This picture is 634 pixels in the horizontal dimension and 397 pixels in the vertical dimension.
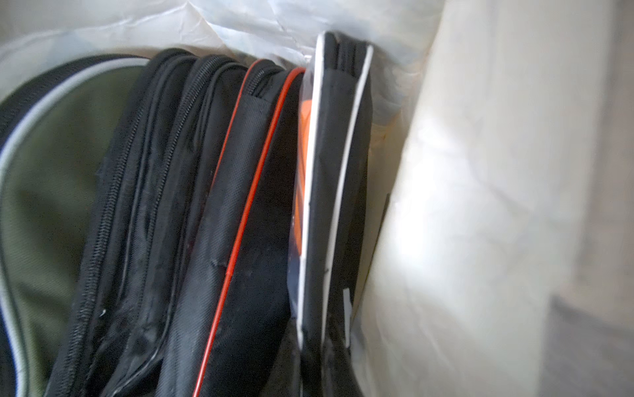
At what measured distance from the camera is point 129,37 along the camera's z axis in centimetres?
12.8

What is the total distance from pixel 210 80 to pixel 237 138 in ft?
0.149

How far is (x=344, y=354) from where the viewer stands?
7.1 centimetres

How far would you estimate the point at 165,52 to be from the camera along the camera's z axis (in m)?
0.124

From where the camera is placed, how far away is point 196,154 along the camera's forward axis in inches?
4.88

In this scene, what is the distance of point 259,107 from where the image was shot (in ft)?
0.346

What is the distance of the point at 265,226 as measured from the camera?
10.9 centimetres

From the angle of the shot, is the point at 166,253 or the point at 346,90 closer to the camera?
the point at 346,90

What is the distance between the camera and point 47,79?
108mm

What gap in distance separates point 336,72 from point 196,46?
0.362 feet

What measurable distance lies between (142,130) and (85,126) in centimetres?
2.8

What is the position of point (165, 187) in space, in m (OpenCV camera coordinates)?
(-0.078, -0.006, 0.119)

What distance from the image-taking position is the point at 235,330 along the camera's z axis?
105 mm

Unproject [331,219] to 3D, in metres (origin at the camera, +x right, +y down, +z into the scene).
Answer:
(0.007, 0.007, 0.079)

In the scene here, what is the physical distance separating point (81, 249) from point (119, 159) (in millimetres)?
49

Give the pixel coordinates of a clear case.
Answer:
[335, 171]

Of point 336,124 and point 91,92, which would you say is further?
point 91,92

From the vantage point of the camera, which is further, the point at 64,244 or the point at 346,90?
the point at 64,244
